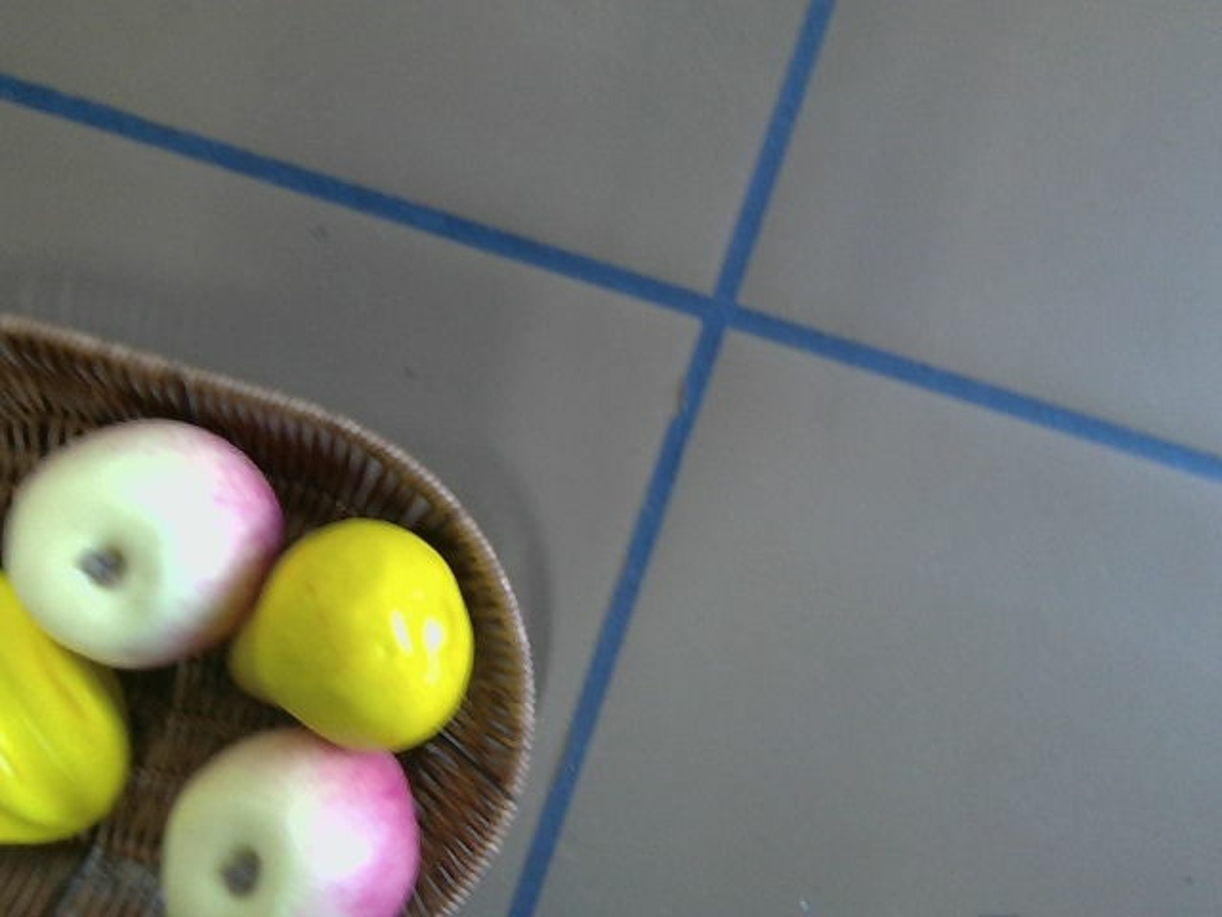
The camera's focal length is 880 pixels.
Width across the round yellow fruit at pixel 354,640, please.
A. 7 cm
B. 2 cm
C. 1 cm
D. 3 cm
A
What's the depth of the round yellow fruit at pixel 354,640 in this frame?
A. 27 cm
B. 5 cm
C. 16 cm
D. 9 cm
A
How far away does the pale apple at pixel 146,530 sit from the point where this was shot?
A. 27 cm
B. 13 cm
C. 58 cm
A
